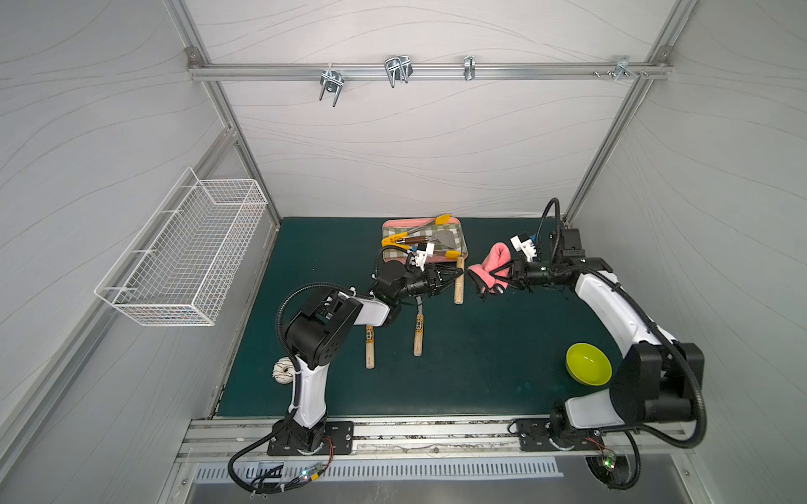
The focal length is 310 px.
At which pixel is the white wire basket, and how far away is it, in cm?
(180, 263), 69.9 cm
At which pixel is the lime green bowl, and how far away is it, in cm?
(584, 361), 85.6 cm
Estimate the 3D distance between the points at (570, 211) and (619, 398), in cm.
90.9
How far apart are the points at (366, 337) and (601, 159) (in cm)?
97.1
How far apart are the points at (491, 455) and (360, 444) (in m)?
0.313
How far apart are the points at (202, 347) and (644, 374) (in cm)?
95.9
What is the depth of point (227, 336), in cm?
93.1
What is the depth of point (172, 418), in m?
0.710
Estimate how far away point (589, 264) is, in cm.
61.9
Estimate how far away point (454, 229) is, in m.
1.203
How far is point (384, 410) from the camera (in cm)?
79.7
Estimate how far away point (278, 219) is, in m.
1.240
